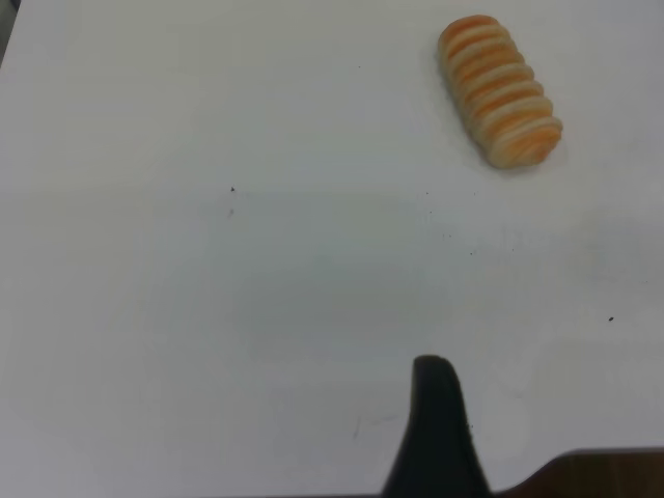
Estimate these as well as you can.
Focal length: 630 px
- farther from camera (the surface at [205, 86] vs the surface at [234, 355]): The surface at [205, 86].
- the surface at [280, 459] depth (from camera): 41.1 cm.
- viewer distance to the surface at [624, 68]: 56.9 cm.
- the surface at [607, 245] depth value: 48.8 cm.
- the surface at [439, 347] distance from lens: 44.7 cm.
